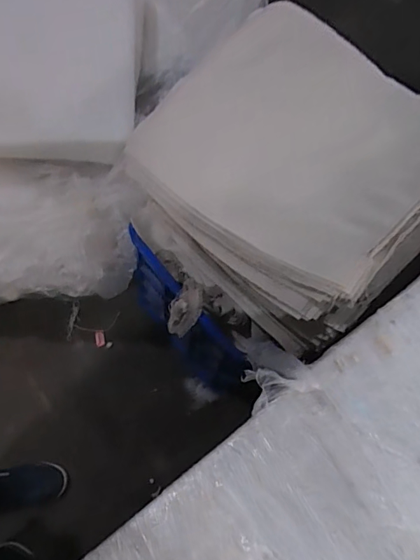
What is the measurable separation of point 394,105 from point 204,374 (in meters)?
0.733

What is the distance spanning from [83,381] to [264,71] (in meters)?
0.880

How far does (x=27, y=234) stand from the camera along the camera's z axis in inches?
39.12

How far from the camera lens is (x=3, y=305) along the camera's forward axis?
122.3 cm

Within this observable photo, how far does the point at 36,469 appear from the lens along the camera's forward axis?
105.7cm

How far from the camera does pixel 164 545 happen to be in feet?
1.687

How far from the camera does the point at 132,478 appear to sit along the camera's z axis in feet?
3.724

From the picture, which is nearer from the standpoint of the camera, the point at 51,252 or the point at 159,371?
the point at 51,252

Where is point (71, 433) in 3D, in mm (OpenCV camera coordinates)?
(-390, 434, 1181)

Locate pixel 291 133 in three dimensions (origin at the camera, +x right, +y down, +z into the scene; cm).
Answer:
(14.9, -27.4, 90.8)

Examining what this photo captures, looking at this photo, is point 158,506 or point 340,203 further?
point 340,203

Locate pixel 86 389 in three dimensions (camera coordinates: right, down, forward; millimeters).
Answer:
(-354, 316, 1220)

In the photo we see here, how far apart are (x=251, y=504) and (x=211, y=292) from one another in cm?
51.1

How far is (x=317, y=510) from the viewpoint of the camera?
547 millimetres

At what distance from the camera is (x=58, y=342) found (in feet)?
4.047

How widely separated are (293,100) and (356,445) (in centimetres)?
63.3

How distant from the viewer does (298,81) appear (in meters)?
0.893

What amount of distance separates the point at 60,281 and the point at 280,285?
0.516m

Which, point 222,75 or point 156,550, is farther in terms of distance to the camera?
point 222,75

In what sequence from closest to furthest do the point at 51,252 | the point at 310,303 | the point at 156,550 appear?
the point at 156,550 → the point at 310,303 → the point at 51,252

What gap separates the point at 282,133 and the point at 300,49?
0.468 ft

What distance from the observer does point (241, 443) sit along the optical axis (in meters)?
0.582

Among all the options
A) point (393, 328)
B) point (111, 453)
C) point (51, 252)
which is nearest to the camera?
point (393, 328)
